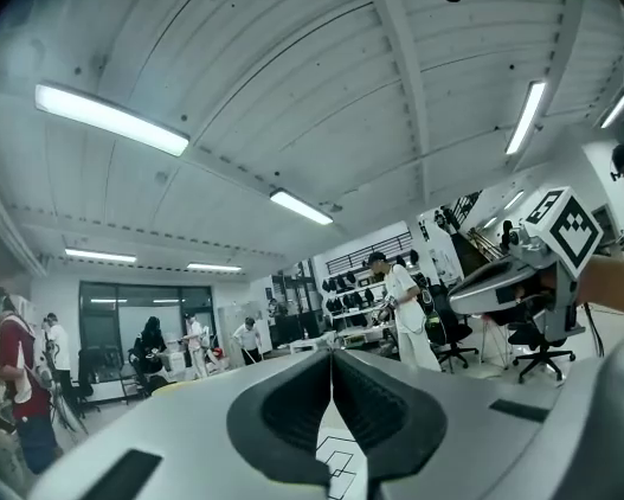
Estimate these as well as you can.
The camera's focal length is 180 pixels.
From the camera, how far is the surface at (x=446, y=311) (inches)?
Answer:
About 83.7 in.
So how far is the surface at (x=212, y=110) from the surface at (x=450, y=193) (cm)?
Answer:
About 401.1 cm.
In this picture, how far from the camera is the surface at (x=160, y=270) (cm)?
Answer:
About 389.3 cm.
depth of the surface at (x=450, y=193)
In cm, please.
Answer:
About 295.6 cm.
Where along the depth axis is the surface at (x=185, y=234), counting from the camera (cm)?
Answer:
About 284.4 cm.
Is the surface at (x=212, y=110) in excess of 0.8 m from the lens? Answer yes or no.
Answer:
Yes.
